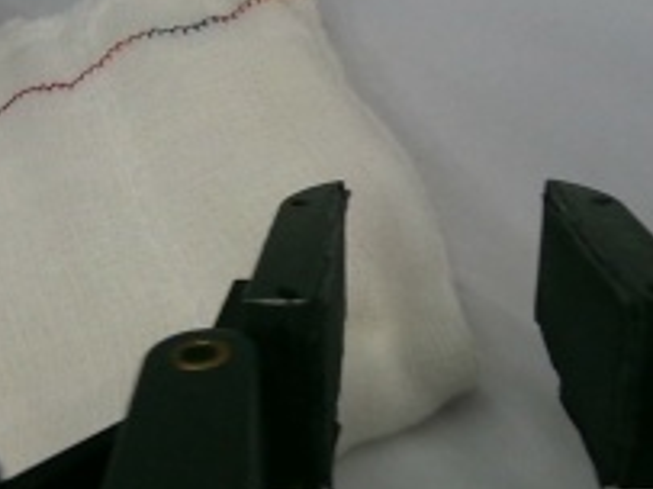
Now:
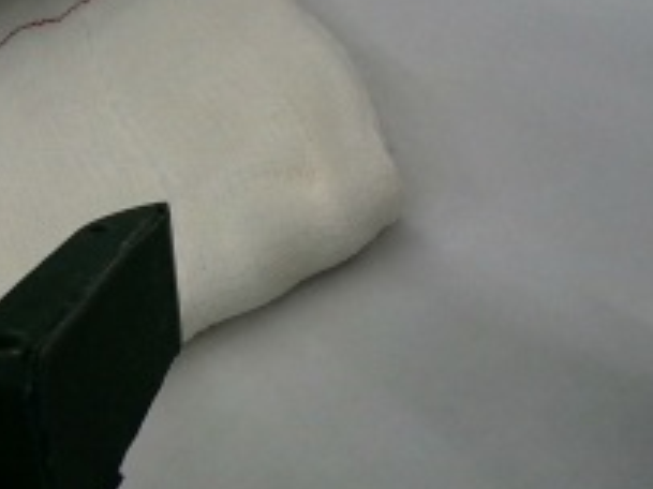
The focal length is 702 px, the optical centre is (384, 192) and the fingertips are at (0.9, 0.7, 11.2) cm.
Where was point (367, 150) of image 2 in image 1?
[439, 307]
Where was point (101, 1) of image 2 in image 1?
[118, 65]
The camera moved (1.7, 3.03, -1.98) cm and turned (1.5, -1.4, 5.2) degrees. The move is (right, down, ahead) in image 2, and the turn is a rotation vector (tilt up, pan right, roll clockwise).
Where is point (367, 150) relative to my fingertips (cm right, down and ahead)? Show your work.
In image 1: (439, 307)
Lens distortion: small
Corrected for the turn = (439, 307) rotated by (-1.5, 1.4, -5.2) degrees = (468, 320)
Disparity in y = 320 - 150 = 170 px
Pixels from centre = 320 - 192 = 128 px
Depth = (focal length × move down - pixels from centre × move ahead) / disparity = (702 × 3.03 - 128 × (-1.98)) / 170 = (2127.06 - (-253.44)) / 170 = 2380.5 / 170 = 14.0 cm
Right of the camera = (x - centre x) × depth / focal length = (367 - 384) × 14.0 / 702 = -0.3 cm
Down from the camera = (y - centre y) × depth / focal length = (150 - 192) × 14.0 / 702 = -0.8 cm
Offset = (right, down, depth) - fingertips = (-0.3, -0.8, 14.0) - (0.9, 0.7, 11.2) = (-1.2, -1.5, 2.8) cm
If I closed now, would that point be between the fingertips? no
